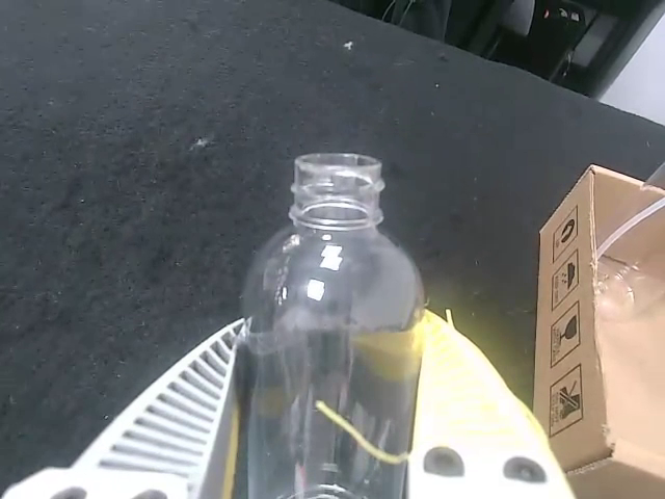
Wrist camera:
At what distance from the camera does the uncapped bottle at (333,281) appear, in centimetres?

10.4

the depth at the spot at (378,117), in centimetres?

32.4

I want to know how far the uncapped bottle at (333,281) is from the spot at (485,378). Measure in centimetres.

3.8

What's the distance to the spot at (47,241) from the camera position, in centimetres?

22.0

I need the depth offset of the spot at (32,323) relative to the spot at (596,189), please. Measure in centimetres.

-5.0

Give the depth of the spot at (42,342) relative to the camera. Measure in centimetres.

19.2

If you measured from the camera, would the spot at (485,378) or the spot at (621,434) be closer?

spot at (485,378)

